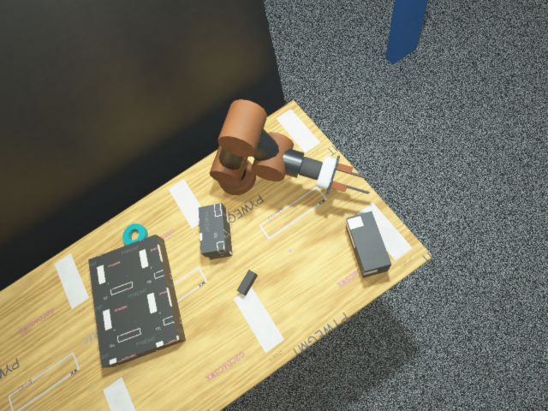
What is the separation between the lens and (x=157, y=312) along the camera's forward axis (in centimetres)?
90.9

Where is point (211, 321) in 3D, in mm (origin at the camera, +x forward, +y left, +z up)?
(932, 154, -288)

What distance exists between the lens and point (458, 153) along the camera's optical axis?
180.5 cm

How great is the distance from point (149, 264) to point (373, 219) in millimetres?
571

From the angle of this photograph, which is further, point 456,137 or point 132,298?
point 456,137

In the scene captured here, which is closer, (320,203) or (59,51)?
(59,51)

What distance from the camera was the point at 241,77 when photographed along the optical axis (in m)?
1.070

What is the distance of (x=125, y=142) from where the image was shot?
3.326ft

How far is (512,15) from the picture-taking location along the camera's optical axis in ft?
6.729

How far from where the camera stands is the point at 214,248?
93.0 cm

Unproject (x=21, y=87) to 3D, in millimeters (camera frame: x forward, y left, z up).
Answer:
(751, 504, 235)

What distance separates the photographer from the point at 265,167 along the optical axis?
857 mm

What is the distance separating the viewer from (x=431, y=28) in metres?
2.108

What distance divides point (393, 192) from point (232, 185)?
40.78 inches

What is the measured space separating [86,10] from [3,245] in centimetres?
71.6

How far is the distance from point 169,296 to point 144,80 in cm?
52.7

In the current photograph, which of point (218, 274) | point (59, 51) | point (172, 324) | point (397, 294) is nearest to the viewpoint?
point (59, 51)

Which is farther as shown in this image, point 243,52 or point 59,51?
point 243,52

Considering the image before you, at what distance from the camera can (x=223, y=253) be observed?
95.2 cm

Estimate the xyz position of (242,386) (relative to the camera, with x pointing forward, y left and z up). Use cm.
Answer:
(86.5, 7.2, -41.8)

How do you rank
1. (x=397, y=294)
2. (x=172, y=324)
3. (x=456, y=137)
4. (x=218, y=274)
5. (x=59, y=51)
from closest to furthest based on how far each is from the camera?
1. (x=59, y=51)
2. (x=172, y=324)
3. (x=218, y=274)
4. (x=397, y=294)
5. (x=456, y=137)

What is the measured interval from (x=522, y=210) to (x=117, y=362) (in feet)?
5.563

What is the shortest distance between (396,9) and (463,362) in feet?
5.182
